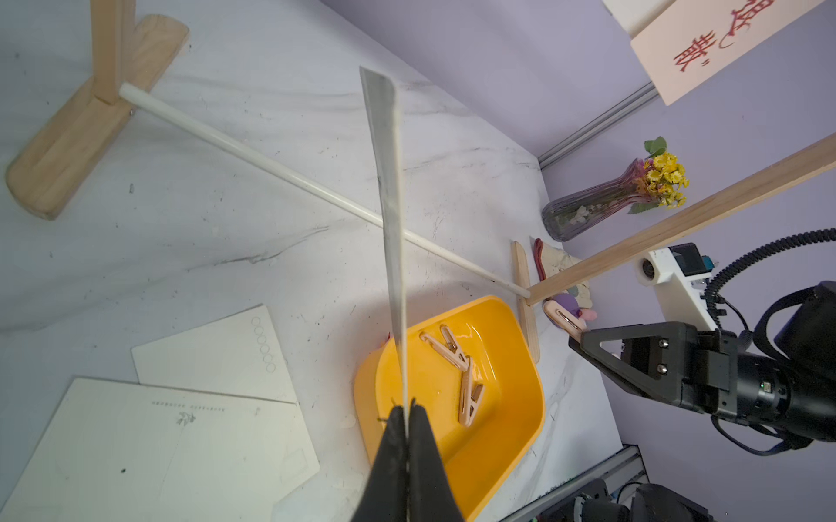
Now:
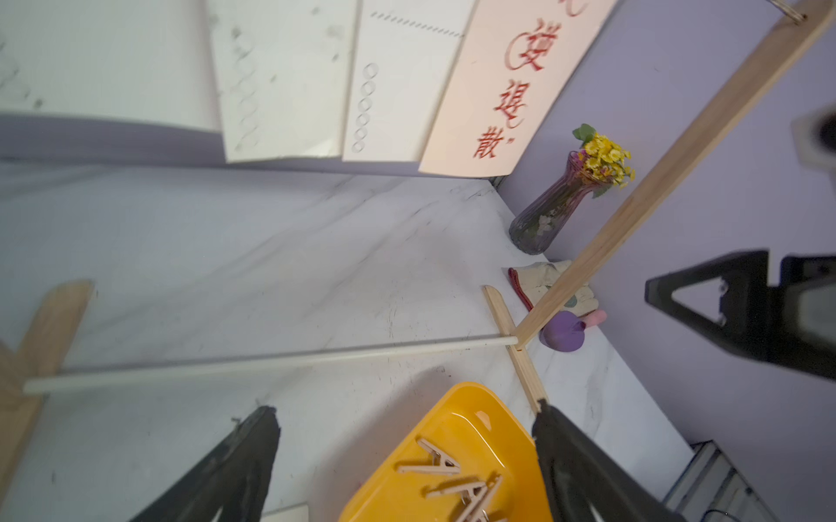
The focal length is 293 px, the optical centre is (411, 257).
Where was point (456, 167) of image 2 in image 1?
[652, 60]
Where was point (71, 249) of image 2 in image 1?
out of view
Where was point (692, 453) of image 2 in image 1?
[621, 447]
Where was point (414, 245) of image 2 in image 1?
[468, 175]
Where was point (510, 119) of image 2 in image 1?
[728, 33]
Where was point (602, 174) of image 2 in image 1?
[656, 190]
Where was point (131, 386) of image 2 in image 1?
[211, 149]
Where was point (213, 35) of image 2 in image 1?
out of view
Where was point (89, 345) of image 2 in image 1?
[176, 89]
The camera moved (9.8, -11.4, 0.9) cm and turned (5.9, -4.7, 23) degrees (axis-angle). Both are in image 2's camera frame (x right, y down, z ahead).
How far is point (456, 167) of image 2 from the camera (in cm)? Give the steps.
In image 1: (652, 60)
Lens distortion: small, but non-square pixels can throw off triangulation
Estimated depth ~ 20.5 cm
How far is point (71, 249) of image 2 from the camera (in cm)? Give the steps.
In image 1: out of view, so can't triangulate
Estimated depth ~ 35.6 cm
